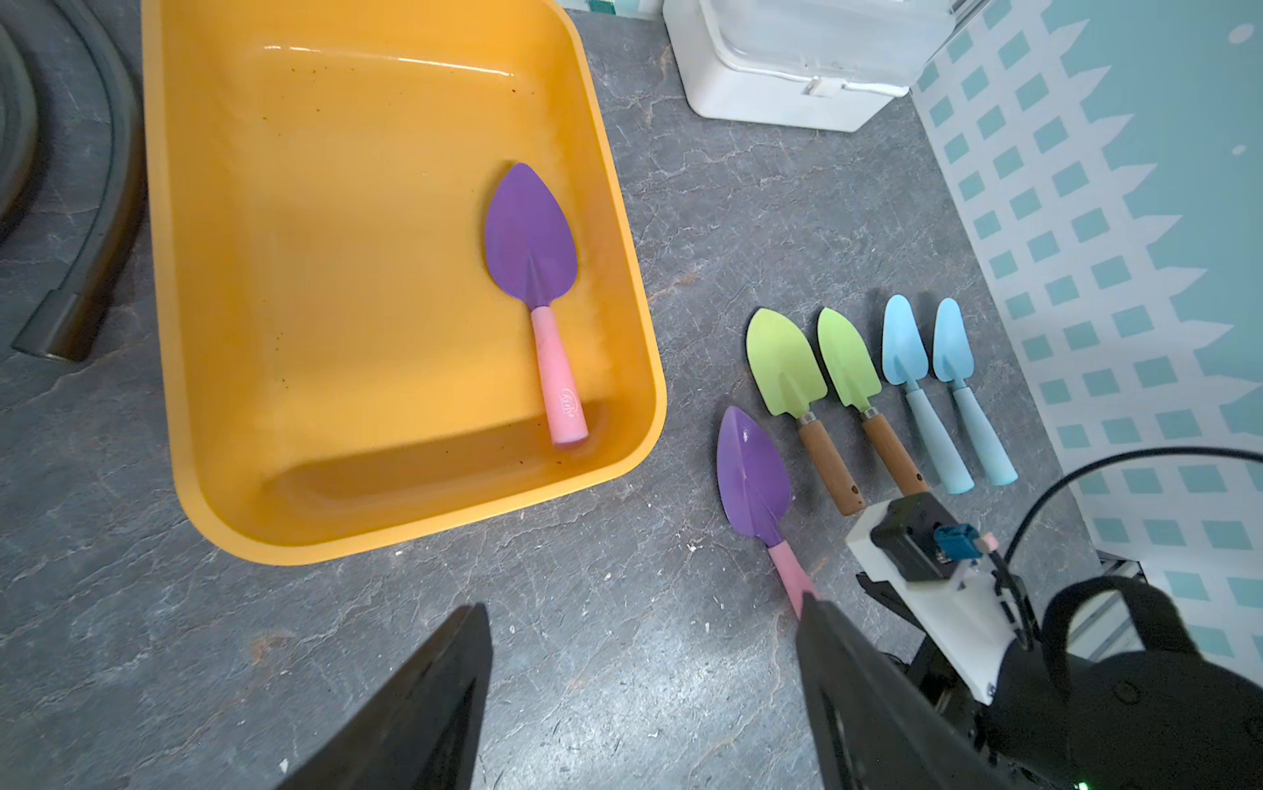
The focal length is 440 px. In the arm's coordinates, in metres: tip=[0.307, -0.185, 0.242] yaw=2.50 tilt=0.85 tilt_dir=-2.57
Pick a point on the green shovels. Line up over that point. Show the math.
Green shovels: pixel (785, 368)
Going straight down, the gripper lands at: (512, 565)
Error right in the image: about 0.243 m
Error up in the image: about 0.163 m
Image right, in the arm's axes = (cos(yaw), sin(yaw)) = (cos(2.50), sin(2.50)) = (-0.801, 0.598)
Image up, in the arm's axes = (-sin(yaw), cos(yaw)) = (-0.598, -0.801)
Move = error right * image right + error up * image up = 0.243 * (-0.801, 0.598) + 0.163 * (-0.598, -0.801) = (-0.292, 0.015) m
Target = tip + move = (0.307, -0.185) + (-0.292, 0.015) = (0.015, -0.170) m
Distance to move = sqrt((-0.292)^2 + 0.015^2) = 0.292 m
Lined up already (within 0.02 m)? 0.292 >= 0.02, so no
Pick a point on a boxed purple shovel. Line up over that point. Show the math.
Boxed purple shovel: pixel (533, 240)
Going straight down, the gripper lands at: (512, 565)
Error right in the image: about -0.005 m, after correcting for the viewing angle (in raw pixels, the point is right of the landing spot)
Error up in the image: about 0.227 m
Image right, in the arm's axes = (cos(yaw), sin(yaw)) = (cos(2.50), sin(2.50)) = (-0.801, 0.598)
Image up, in the arm's axes = (-sin(yaw), cos(yaw)) = (-0.598, -0.801)
Move = error right * image right + error up * image up = -0.005 * (-0.801, 0.598) + 0.227 * (-0.598, -0.801) = (-0.132, -0.185) m
Target = tip + move = (0.307, -0.185) + (-0.132, -0.185) = (0.175, -0.370) m
Distance to move = sqrt((-0.132)^2 + (-0.185)^2) = 0.227 m
Lined up already (within 0.02 m)? 0.227 >= 0.02, so no
